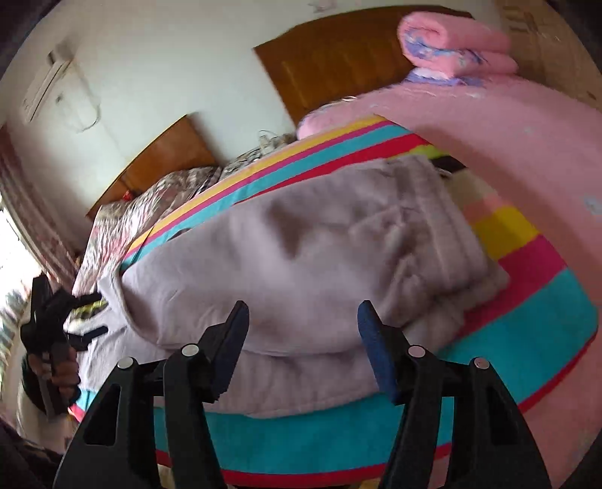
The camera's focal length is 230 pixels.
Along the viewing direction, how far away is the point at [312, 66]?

From the viewpoint of this photo, the point at [312, 66] is 42.0 inches away.

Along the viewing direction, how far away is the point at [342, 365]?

From the viewpoint of this photo, the point at [342, 365] is 5.4 inches away.

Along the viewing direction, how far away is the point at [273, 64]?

From the viewpoint of this photo, the point at [273, 64] is 42.0 inches away.

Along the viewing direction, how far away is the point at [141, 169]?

From the viewpoint of this photo, the point at [141, 169] is 56.0 inches away.

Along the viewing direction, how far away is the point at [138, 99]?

From the viewpoint of this photo, the point at [138, 99] is 43.5 inches away.

